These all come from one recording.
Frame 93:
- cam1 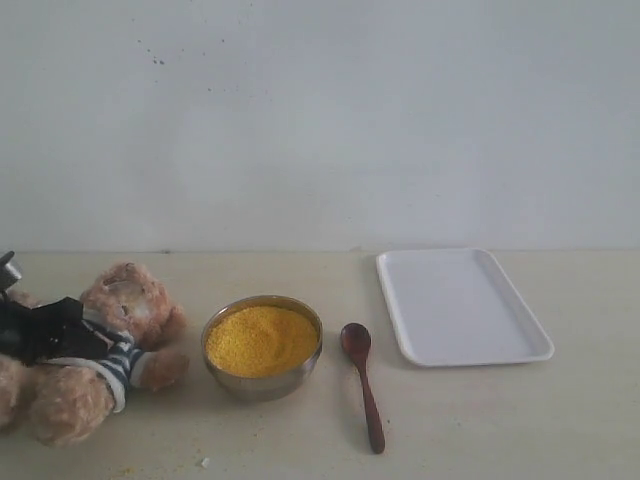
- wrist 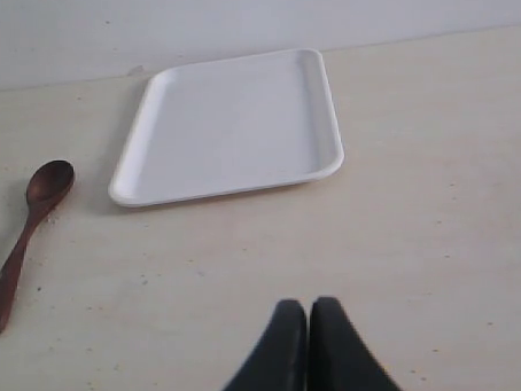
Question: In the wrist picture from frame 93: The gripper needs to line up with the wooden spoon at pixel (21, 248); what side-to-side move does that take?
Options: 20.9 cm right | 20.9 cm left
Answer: 20.9 cm left

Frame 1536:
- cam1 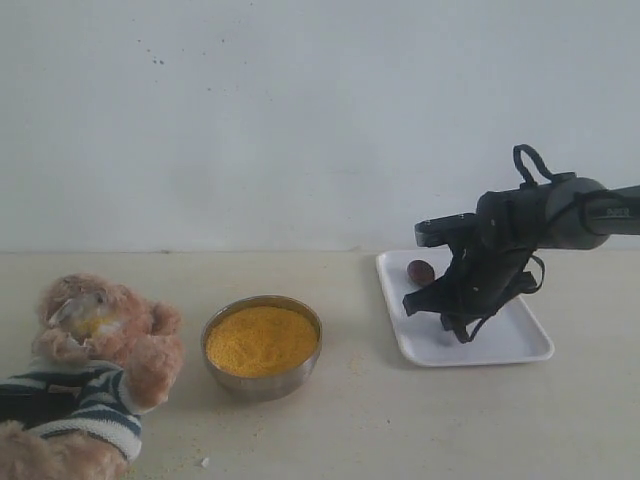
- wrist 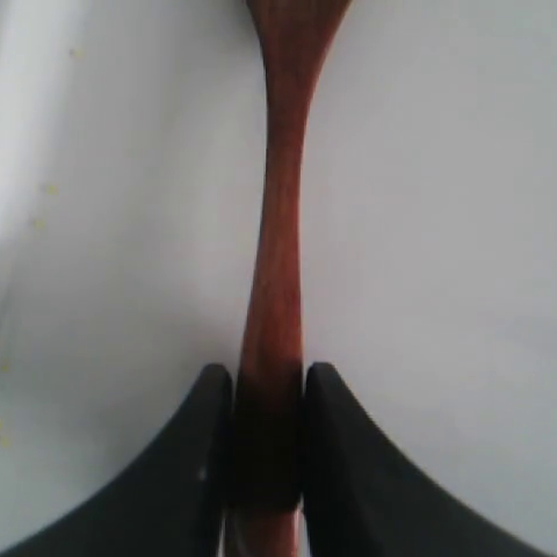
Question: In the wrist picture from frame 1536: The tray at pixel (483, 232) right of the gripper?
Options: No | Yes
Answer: Yes

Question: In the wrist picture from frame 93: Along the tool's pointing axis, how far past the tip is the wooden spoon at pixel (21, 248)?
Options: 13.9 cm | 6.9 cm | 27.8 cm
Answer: 27.8 cm

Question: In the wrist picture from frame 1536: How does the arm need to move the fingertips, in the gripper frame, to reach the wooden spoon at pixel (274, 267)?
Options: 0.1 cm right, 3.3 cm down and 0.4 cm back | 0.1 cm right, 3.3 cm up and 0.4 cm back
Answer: 0.1 cm right, 3.3 cm up and 0.4 cm back

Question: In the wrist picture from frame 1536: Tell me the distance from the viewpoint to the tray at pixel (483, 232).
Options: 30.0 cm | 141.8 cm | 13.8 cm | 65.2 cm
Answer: 13.8 cm

